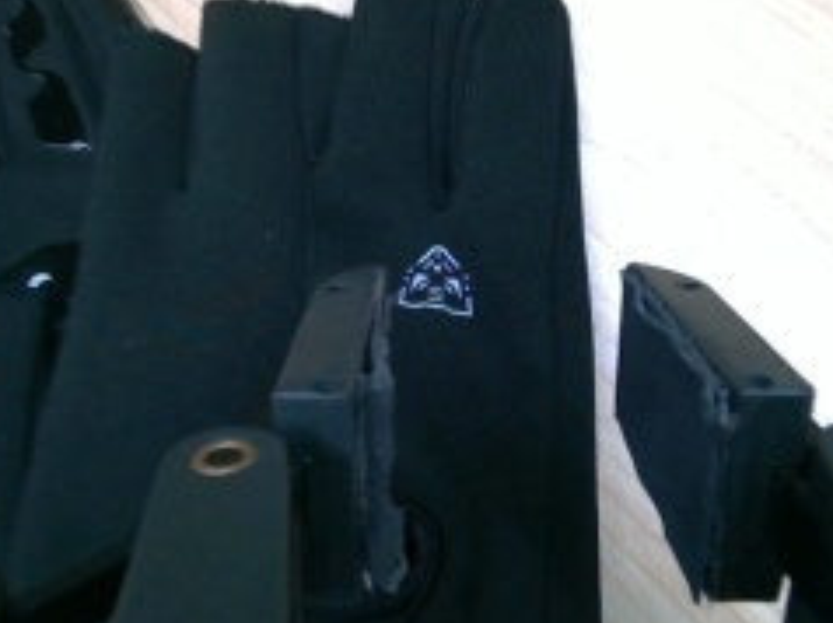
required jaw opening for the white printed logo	0.013 m
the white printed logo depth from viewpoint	0.144 m
